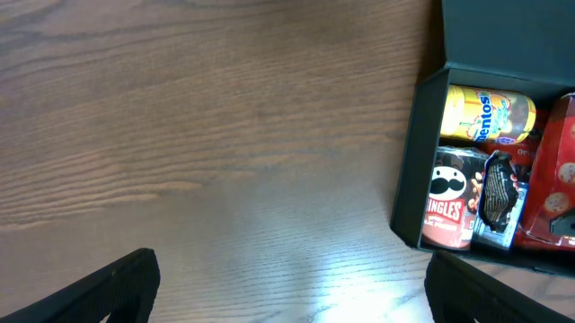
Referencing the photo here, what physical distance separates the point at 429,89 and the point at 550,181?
145 mm

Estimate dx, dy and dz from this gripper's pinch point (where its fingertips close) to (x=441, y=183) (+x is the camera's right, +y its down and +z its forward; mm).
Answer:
(149, -12, 188)

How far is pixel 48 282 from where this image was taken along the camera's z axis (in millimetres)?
395

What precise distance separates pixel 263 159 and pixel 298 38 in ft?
0.51

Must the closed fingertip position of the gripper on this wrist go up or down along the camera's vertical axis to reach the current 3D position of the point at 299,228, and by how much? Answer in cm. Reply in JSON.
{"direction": "down", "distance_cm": 5.1}

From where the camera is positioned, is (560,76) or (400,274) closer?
(560,76)

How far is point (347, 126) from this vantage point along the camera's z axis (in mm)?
361

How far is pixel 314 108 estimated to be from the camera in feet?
1.19

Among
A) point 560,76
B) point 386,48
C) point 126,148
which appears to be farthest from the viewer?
point 126,148

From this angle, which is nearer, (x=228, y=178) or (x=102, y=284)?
(x=102, y=284)

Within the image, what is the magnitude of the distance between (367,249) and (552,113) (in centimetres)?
24.2

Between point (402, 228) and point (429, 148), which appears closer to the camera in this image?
point (429, 148)

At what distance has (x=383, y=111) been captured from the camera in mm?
357

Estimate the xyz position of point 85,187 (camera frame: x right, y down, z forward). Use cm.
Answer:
(-27.2, 3.4, 38.6)

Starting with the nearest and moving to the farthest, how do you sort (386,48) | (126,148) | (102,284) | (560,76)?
(102,284) < (560,76) < (386,48) < (126,148)

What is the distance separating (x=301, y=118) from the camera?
14.33 inches

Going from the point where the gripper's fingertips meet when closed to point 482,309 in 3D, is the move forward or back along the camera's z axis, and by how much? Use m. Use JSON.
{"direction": "back", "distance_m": 0.028}

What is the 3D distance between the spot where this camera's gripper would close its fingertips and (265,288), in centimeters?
31.1

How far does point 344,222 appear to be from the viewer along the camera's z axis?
0.37 m

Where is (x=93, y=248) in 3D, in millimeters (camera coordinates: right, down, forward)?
(-264, 118, 389)

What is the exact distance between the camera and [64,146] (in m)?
0.39

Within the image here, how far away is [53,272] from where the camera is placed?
39.4 cm

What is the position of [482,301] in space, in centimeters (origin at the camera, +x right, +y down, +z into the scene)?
(4.5, 3.2, 6.7)

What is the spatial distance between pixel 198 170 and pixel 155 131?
76 mm

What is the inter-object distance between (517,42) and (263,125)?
0.913 ft

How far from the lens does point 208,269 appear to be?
38.0cm

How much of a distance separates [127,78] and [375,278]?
410mm
